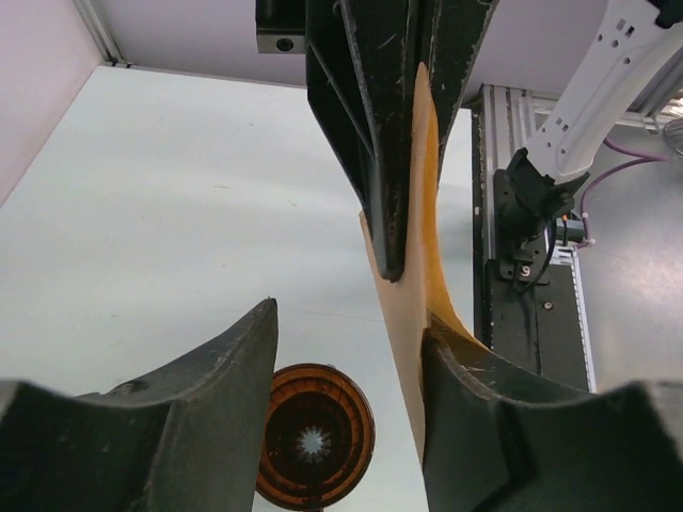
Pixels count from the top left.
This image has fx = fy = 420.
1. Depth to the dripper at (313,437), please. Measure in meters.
0.384 m.
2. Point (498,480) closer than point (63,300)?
Yes.
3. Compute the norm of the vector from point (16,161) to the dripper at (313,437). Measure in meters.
0.626 m.
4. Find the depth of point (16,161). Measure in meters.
0.637 m.
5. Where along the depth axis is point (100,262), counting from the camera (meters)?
0.575 m.
